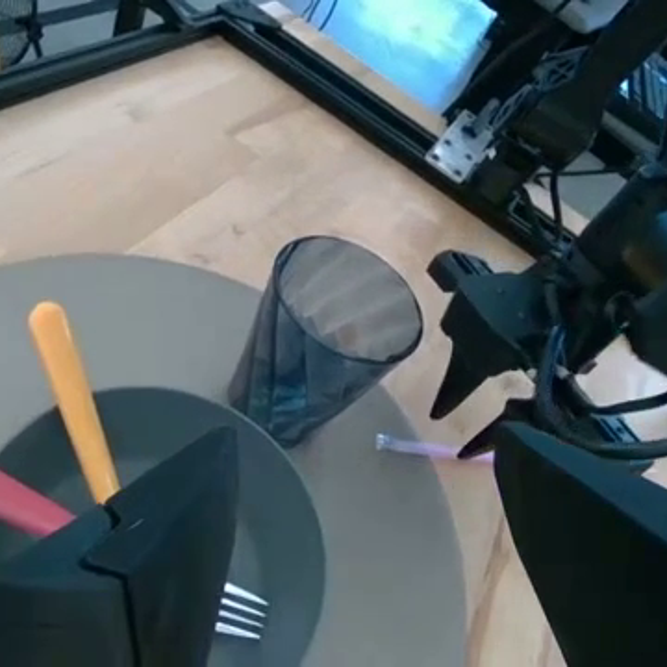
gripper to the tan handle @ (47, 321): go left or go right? left
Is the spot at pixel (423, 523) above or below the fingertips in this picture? below
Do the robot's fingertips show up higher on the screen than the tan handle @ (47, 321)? no
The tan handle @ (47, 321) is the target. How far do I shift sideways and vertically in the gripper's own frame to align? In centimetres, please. left: 13.0, down: 3.0
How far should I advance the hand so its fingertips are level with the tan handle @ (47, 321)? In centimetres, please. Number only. 16.2
